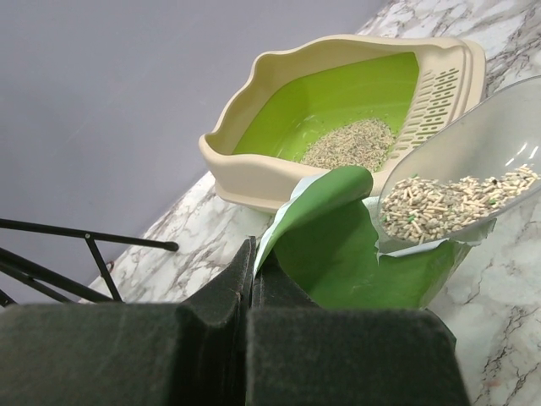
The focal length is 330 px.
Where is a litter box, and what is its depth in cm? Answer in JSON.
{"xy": [303, 92], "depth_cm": 60.0}
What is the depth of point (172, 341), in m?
0.036
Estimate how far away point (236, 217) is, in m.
0.591
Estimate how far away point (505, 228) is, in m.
0.334
